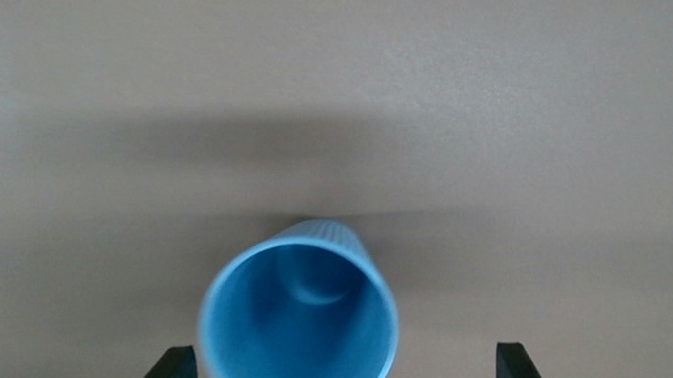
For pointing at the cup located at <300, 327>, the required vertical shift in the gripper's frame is down.
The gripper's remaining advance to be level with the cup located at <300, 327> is 4.6 in.
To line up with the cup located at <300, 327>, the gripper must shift left.
